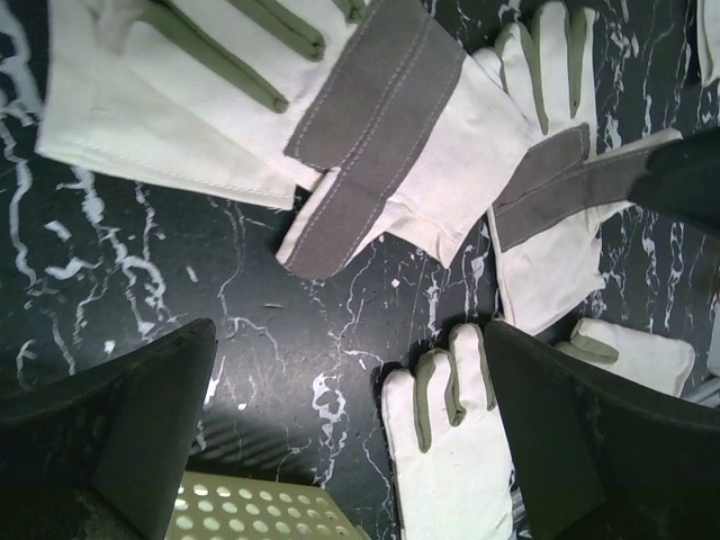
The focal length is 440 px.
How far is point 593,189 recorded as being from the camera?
38.3 centimetres

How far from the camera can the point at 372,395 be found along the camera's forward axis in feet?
1.11

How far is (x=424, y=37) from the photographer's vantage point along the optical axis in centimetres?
26.9

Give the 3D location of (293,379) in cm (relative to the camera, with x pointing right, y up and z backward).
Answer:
(-4.0, -7.3, -30.4)

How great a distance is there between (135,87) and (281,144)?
7.8 cm

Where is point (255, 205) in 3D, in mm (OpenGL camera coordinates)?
(-57, 41, -266)

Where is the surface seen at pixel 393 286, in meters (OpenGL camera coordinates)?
(0.031, -0.009, -0.326)

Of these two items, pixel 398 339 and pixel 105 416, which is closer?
pixel 105 416

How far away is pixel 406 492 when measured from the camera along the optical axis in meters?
0.37

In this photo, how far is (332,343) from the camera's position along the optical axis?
31.2cm

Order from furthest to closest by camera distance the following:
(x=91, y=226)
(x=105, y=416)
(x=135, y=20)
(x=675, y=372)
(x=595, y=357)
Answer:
(x=675, y=372) > (x=595, y=357) > (x=91, y=226) > (x=135, y=20) > (x=105, y=416)

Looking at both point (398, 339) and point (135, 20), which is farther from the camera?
point (398, 339)

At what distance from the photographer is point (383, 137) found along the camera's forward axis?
27.2cm

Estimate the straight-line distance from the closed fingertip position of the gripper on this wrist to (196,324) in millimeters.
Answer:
49

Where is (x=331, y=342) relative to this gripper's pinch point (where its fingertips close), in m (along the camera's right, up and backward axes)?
(-0.013, -0.030, -0.162)

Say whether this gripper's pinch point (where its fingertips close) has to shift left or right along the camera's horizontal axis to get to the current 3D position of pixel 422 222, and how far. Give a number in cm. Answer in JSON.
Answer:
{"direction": "right", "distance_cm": 5.1}

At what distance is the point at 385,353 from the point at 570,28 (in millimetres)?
291

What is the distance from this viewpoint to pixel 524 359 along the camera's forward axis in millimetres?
115

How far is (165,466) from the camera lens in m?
0.11

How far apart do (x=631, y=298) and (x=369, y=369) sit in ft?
1.09

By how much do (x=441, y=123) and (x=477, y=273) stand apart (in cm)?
13.1

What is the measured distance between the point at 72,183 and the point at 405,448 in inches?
11.59

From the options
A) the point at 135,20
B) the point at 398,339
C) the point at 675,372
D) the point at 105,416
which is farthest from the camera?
the point at 675,372

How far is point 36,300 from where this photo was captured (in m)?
0.22

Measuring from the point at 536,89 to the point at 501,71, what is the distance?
0.04m

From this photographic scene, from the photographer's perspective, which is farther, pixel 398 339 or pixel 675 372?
pixel 675 372

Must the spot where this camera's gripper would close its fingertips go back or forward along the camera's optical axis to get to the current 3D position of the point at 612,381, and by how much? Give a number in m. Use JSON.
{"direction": "back", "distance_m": 0.058}
